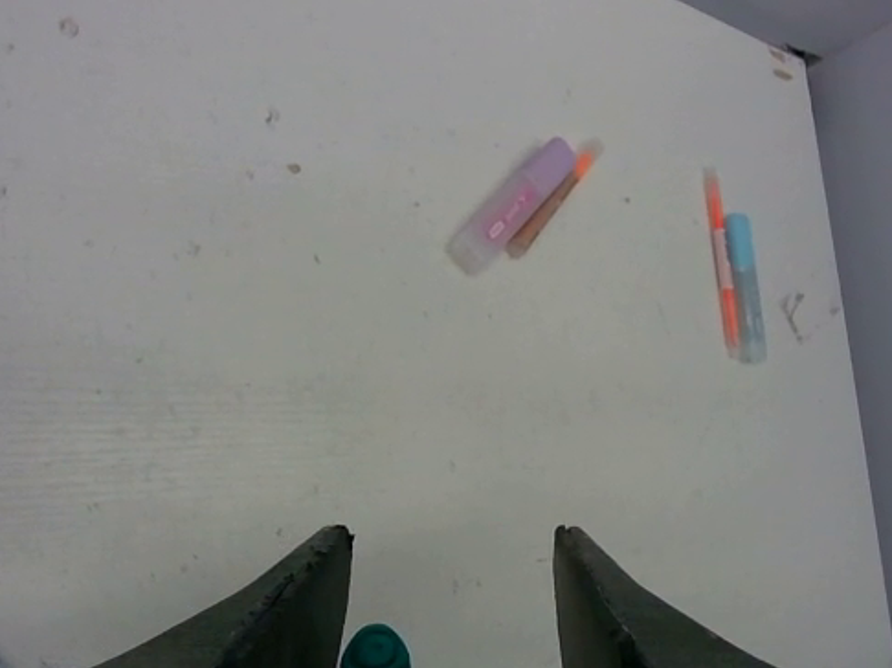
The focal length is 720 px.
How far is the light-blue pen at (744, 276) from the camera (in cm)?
57.2
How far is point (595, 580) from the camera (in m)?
0.112
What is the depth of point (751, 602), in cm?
53.1
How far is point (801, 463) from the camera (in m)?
0.594
